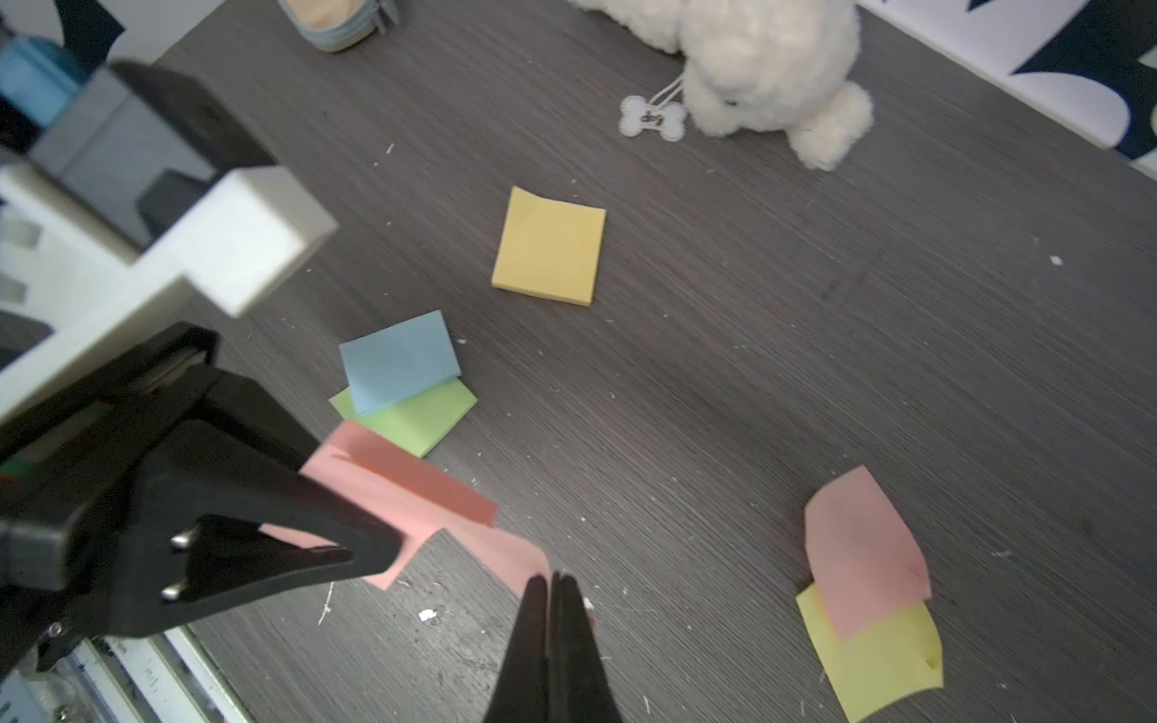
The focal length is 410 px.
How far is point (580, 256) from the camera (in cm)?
30.9
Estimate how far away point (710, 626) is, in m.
0.259
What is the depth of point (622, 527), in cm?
27.4
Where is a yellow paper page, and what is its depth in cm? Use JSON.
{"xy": [889, 664], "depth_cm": 24.4}
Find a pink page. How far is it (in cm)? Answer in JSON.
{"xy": [869, 568], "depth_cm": 24.8}
